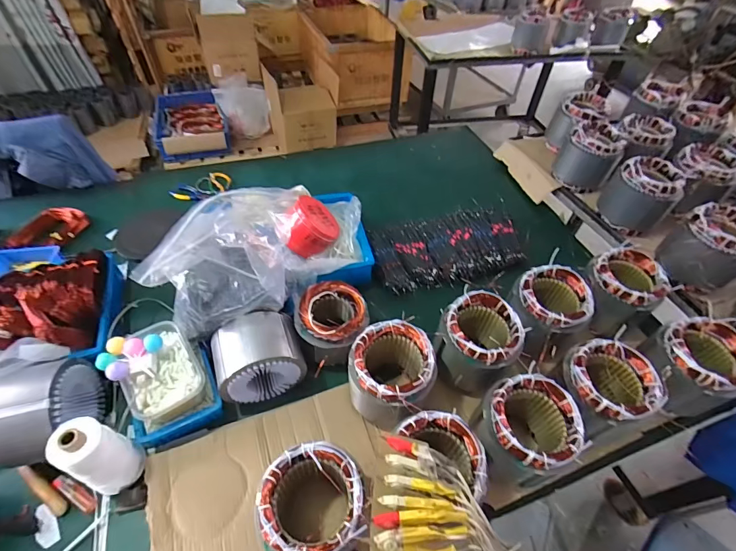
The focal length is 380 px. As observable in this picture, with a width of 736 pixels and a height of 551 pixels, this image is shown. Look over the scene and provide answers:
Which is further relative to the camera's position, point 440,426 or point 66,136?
point 66,136

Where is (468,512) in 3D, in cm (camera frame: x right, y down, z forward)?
(13.2, 31.2, 49.5)

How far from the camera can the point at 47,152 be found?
43.96 inches

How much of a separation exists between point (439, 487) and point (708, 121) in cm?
152.1

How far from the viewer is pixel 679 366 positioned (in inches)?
27.27

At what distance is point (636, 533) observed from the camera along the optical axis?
4.184ft

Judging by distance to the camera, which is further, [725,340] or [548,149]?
[548,149]

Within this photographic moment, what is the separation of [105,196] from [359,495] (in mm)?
1195

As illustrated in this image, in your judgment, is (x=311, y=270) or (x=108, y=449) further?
(x=311, y=270)

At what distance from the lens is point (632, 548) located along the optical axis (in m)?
1.272

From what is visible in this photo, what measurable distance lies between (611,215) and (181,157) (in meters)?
2.441

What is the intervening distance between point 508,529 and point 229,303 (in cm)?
125.2

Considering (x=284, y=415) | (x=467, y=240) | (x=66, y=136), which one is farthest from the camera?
(x=66, y=136)

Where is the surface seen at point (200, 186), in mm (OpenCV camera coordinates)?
(-531, -284, 1195)

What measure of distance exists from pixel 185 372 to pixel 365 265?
428 mm

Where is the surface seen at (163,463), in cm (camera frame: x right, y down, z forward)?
(-35.6, 32.6, 65.3)

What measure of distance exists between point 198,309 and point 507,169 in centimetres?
110.8

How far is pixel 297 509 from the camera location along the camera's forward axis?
63.7 cm

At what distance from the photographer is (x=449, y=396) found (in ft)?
2.567

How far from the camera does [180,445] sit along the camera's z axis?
676mm

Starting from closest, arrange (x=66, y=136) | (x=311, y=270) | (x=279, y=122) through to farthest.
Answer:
(x=311, y=270) < (x=66, y=136) < (x=279, y=122)

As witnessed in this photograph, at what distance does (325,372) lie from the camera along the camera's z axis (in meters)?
0.776

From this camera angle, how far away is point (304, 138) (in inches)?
102.70
